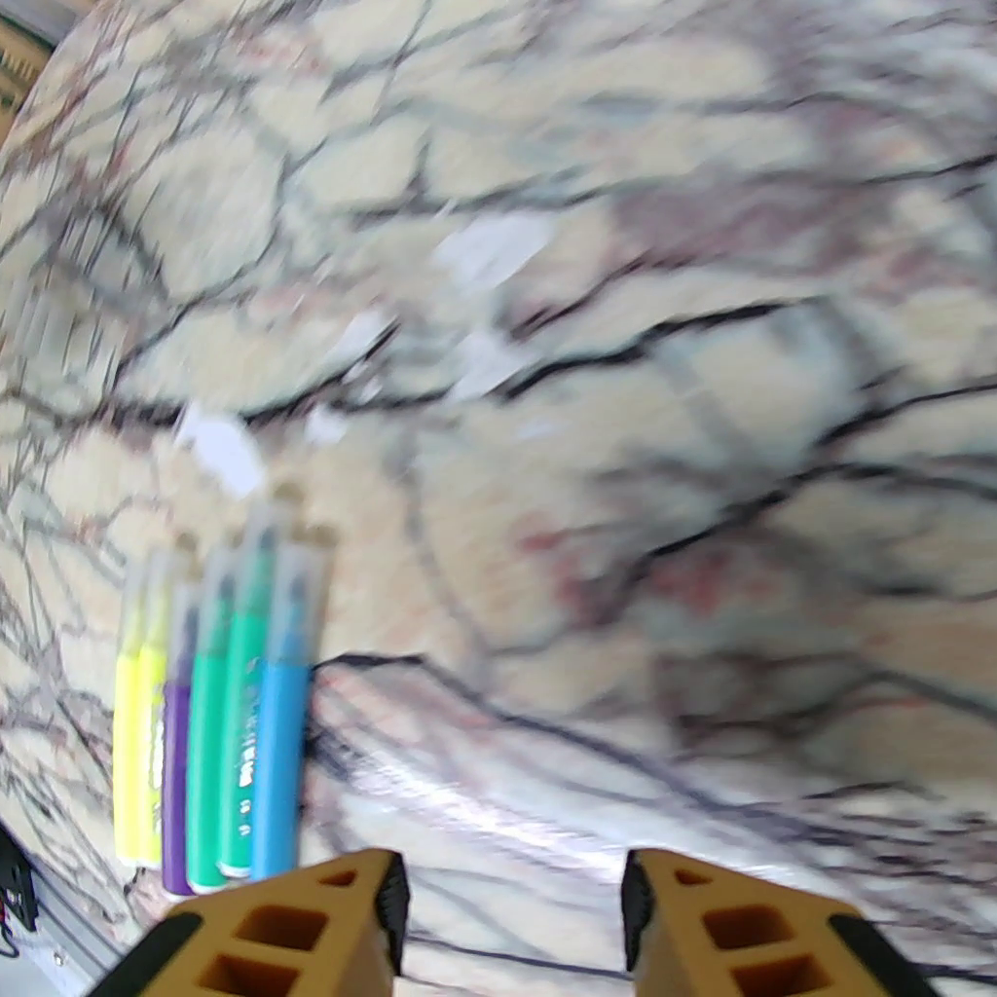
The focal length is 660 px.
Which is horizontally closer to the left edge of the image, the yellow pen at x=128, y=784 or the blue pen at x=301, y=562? the yellow pen
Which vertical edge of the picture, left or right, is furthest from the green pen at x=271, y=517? right
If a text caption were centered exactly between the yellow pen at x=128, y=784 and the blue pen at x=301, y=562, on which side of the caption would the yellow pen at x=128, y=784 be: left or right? left
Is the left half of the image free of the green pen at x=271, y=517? no
